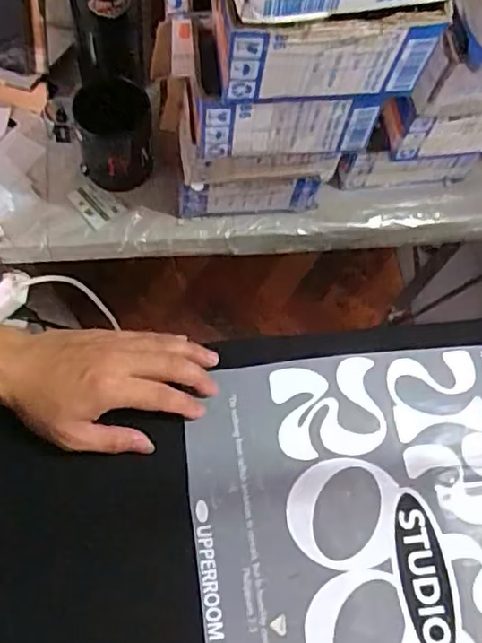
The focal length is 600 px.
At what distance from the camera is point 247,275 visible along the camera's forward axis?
1605 millimetres

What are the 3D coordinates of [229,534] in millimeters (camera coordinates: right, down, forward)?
(-11, 162, 454)

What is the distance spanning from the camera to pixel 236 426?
1.589 ft

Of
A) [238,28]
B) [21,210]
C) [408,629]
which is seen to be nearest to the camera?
[238,28]

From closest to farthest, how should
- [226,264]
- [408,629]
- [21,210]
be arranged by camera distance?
[408,629] < [21,210] < [226,264]

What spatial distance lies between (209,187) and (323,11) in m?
0.261

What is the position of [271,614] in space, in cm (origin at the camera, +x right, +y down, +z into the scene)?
(2.1, 21.4, 43.7)

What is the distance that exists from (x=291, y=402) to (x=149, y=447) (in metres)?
0.122

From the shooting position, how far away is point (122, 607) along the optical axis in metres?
0.459

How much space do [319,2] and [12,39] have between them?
1.459 ft

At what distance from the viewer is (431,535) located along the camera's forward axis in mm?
470

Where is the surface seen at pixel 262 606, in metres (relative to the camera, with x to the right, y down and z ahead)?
(0.014, 0.209, 0.437)

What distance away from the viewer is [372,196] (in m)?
0.759

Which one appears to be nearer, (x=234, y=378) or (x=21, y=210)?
(x=234, y=378)

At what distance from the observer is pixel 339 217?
0.736 meters

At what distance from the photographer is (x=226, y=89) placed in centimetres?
45.4

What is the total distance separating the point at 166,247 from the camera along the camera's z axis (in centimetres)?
70.7

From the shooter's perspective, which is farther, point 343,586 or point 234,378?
point 234,378

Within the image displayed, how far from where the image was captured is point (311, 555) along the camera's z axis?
456 millimetres

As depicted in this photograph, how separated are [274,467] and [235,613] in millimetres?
111

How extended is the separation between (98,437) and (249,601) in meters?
0.164

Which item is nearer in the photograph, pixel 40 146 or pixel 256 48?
pixel 256 48

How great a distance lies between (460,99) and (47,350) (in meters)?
0.430
